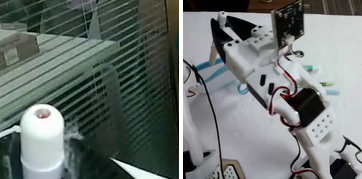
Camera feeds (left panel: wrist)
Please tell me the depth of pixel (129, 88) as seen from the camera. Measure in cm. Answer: 119.6 centimeters
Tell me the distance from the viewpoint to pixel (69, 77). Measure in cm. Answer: 101.5 centimeters
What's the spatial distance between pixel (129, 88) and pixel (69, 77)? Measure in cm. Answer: 24.8 centimeters
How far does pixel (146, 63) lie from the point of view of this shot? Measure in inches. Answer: 48.7 inches
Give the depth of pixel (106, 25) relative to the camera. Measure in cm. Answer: 108.6 centimeters
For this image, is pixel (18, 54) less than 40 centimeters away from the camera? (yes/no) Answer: no
